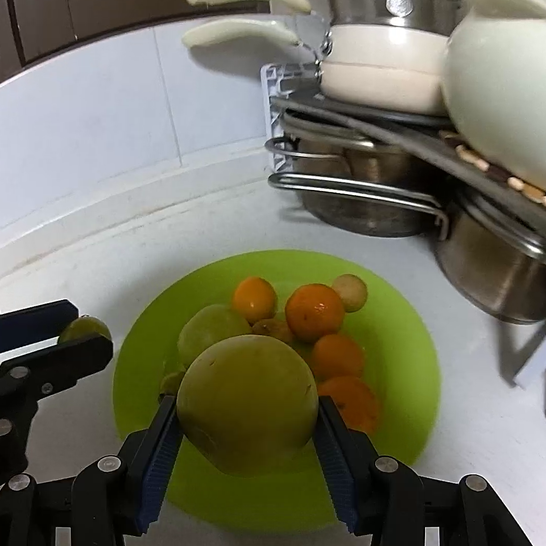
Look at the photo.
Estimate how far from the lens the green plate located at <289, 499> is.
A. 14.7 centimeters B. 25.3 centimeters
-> A
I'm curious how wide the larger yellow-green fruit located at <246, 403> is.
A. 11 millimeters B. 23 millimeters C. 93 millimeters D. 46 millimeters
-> D
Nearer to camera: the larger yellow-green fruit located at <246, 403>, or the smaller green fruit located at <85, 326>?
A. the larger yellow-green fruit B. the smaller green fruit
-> A
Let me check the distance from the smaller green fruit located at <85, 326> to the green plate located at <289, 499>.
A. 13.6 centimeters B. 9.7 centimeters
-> A
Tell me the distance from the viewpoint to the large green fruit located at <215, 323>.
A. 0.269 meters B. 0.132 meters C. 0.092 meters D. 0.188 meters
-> D
